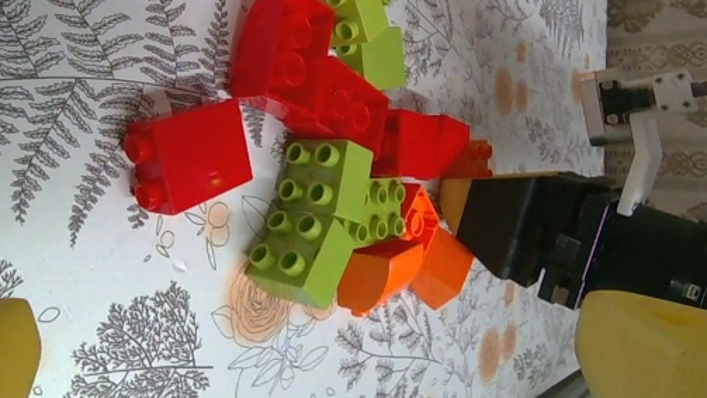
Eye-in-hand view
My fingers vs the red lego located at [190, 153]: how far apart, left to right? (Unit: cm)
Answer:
3.8 cm left
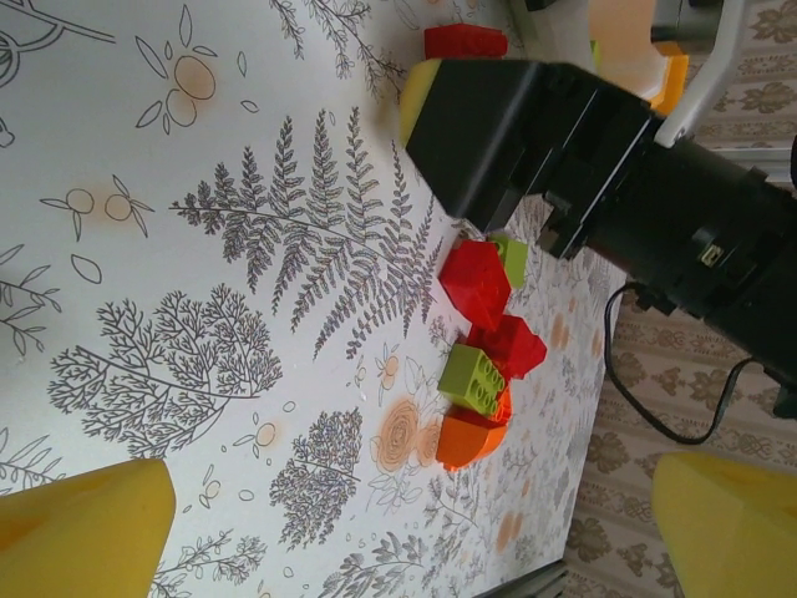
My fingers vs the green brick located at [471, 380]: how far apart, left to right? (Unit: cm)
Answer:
3.8 cm right
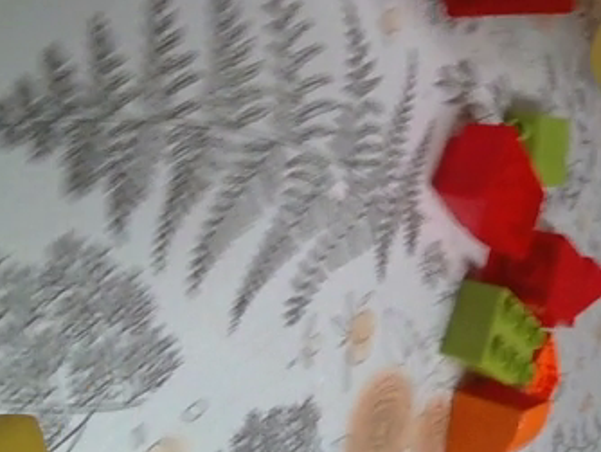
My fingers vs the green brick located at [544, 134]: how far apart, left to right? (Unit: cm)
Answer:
6.8 cm right
